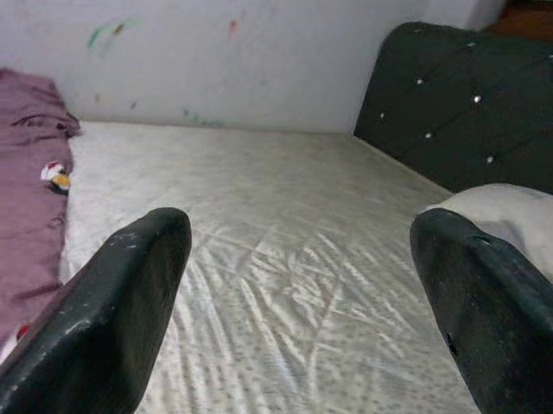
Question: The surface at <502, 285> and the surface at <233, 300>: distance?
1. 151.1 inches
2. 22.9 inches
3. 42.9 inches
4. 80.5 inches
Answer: 2

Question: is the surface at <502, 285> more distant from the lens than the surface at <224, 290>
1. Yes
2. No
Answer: 2

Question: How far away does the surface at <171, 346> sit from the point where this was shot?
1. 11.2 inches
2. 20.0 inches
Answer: 2

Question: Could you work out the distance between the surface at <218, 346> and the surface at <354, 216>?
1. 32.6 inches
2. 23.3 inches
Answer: 2

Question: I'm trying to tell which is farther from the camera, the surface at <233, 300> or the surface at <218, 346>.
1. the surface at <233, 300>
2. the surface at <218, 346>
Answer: 1

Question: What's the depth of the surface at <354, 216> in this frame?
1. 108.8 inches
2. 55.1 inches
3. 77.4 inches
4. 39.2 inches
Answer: 4

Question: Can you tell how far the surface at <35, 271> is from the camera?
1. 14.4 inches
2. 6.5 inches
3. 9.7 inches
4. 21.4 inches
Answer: 4

